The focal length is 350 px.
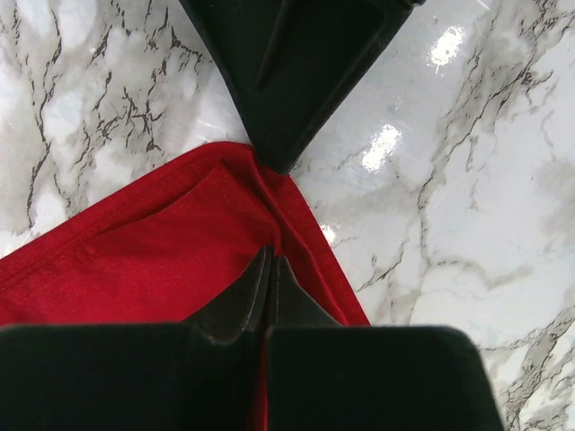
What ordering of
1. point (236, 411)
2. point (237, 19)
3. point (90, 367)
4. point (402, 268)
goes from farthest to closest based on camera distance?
point (402, 268) → point (237, 19) → point (236, 411) → point (90, 367)

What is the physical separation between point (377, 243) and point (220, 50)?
0.107 m

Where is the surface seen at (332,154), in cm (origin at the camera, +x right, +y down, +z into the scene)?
(1.9, -2.8, 15.3)

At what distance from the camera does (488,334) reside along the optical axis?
18.4 centimetres

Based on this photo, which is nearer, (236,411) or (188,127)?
(236,411)

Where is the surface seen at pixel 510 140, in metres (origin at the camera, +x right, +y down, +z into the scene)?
(0.101, -0.036, 0.159)

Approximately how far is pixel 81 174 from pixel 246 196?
0.069 metres

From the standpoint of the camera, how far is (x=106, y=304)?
0.156 meters

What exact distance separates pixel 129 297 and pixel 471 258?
162 mm

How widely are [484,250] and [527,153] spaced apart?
0.163 ft

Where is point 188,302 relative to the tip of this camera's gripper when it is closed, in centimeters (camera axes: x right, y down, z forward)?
(-4.0, 1.9, 1.0)

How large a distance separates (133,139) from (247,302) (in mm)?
92

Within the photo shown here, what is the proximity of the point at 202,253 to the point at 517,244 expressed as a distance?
0.501 ft

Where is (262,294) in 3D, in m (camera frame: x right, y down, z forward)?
(-0.008, 0.021, 0.100)

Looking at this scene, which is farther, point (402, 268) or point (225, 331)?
point (402, 268)

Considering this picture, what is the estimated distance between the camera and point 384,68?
0.480ft

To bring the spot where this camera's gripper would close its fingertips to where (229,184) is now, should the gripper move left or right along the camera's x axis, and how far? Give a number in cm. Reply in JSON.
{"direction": "left", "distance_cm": 1.9}

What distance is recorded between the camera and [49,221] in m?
0.148

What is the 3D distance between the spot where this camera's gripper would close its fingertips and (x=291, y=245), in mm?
13

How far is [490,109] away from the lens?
0.155 m

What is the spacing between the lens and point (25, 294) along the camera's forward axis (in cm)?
15.1

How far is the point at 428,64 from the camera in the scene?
0.483 ft

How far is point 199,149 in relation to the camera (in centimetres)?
14.6

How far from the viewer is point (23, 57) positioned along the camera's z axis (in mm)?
132

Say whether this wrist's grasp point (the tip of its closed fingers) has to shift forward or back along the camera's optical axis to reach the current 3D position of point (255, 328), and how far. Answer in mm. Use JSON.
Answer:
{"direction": "back", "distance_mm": 70}

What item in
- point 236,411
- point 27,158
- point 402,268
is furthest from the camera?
point 402,268
